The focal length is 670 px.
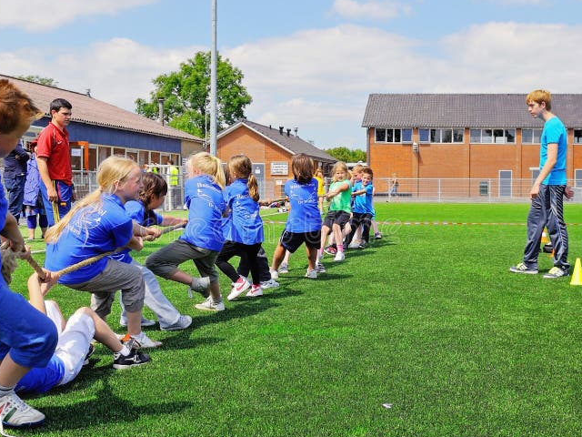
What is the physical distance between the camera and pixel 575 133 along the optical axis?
62849mm

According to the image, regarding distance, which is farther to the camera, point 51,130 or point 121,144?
point 121,144

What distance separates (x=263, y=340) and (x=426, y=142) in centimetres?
5879

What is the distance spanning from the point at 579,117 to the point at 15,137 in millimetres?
66654

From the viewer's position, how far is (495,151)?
62512 mm

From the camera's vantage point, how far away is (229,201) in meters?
7.58

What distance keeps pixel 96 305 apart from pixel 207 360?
113cm

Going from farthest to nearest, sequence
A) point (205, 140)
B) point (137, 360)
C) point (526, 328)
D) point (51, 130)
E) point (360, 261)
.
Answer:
point (205, 140), point (360, 261), point (51, 130), point (526, 328), point (137, 360)

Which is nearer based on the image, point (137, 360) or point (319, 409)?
point (319, 409)

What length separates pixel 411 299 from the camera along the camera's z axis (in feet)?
23.4

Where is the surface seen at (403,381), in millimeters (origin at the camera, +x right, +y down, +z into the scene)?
(701, 1019, 4224)

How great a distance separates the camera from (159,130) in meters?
41.8

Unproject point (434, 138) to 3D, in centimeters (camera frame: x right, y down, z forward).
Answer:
(1322, -735, 6249)

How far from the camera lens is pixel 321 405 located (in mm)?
3797

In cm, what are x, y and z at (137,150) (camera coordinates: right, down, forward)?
(-893, -395, 3907)

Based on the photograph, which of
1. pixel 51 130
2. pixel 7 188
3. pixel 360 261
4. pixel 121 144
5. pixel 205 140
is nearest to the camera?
pixel 51 130

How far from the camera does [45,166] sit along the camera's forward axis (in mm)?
7523

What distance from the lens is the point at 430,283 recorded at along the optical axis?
830 centimetres

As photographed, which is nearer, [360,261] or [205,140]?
[360,261]

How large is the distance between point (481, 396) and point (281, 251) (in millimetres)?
5125

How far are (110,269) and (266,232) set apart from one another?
12.1 m

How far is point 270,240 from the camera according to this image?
14542 mm

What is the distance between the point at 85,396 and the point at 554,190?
6880 mm
